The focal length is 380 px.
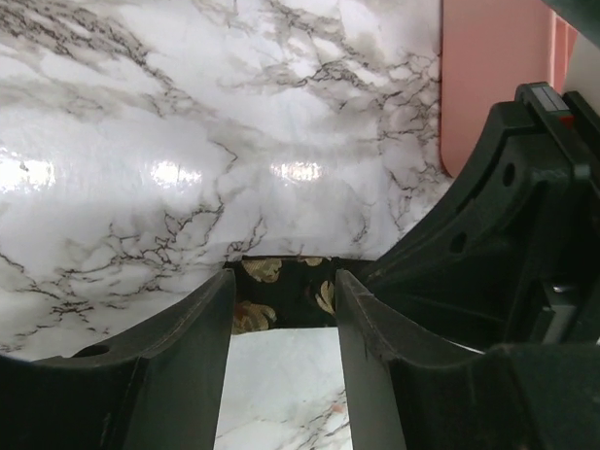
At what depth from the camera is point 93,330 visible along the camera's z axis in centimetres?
16.5

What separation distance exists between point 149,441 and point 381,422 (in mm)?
42

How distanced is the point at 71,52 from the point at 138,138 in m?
0.042

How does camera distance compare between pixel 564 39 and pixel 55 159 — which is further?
pixel 564 39

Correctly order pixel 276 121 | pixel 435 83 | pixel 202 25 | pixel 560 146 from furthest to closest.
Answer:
pixel 435 83 → pixel 276 121 → pixel 202 25 → pixel 560 146

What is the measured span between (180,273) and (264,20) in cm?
14.4

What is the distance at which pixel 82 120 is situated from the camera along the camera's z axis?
0.161m

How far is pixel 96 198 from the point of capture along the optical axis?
0.165 meters

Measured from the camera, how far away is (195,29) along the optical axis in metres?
0.189

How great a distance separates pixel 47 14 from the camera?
154 millimetres

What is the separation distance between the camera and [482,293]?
0.522ft

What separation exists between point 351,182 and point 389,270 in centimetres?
8.9

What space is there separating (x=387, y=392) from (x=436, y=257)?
0.331ft

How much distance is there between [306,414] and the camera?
0.231 meters

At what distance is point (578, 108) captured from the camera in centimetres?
12.9

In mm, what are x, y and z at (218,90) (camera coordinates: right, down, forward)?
(-42, -69, 196)

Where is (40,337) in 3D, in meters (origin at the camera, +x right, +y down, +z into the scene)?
(-0.107, 0.046, 0.154)

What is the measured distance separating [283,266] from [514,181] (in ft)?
0.360

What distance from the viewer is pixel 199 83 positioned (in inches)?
7.49

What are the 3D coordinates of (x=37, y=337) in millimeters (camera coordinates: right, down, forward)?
(-108, 46, 153)

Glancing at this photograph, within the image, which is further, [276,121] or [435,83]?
[435,83]

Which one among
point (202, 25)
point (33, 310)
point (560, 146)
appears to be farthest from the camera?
point (202, 25)

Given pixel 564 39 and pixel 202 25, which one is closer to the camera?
pixel 202 25
